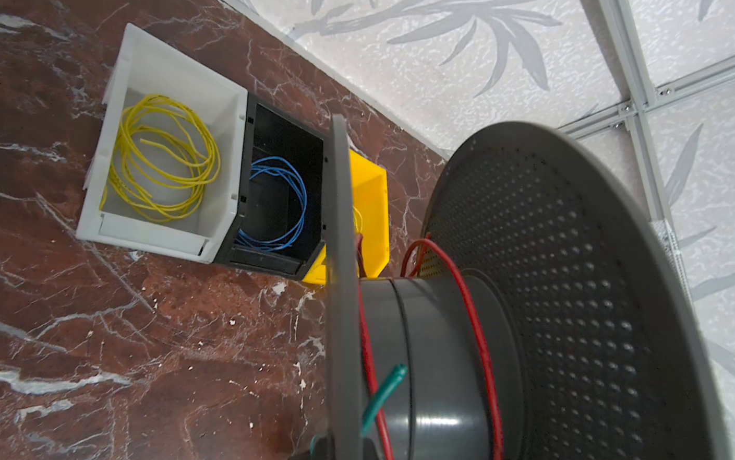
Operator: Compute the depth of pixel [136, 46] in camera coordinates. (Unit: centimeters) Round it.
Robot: 33 centimeters.
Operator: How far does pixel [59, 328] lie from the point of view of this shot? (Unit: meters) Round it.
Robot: 0.29 meters.
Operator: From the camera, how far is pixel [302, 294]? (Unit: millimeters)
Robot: 487 millimeters.
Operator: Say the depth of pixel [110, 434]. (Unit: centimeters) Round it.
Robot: 29 centimeters.
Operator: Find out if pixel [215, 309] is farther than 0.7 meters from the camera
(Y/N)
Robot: N.
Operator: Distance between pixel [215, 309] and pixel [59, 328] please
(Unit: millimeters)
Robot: 141 millimeters.
